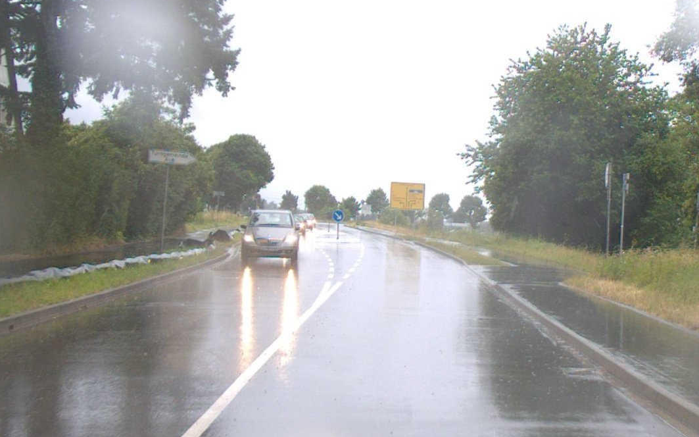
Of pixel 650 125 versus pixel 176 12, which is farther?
pixel 650 125

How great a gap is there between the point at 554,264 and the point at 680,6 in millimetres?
11167

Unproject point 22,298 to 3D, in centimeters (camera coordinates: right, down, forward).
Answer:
(-490, 114, 1650)

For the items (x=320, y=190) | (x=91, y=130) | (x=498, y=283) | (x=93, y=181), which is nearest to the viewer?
(x=498, y=283)

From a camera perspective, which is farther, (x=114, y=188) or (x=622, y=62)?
(x=622, y=62)

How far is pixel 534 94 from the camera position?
2654 inches

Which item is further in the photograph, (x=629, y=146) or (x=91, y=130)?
(x=629, y=146)

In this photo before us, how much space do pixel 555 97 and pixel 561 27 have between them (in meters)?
7.19

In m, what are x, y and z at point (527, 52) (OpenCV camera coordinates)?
(11.66, -10.36, 68.80)

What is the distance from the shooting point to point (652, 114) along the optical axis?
66071mm

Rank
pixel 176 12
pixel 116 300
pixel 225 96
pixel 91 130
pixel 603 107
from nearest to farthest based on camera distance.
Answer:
1. pixel 116 300
2. pixel 176 12
3. pixel 225 96
4. pixel 91 130
5. pixel 603 107

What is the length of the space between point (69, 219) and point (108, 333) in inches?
201

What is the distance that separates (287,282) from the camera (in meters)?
34.6

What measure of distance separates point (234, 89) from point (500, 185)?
30424 millimetres

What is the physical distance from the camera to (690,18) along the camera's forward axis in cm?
3793

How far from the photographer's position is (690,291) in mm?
18139

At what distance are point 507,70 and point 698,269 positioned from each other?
1917 inches

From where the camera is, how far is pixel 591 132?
6488cm

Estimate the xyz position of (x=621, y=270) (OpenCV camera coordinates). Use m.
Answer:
(6.44, 1.17, 24.74)

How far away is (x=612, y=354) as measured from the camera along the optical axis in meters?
11.8

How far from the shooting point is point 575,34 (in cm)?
6756

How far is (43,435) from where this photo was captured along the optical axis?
36193mm

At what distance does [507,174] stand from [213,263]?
37.6 meters
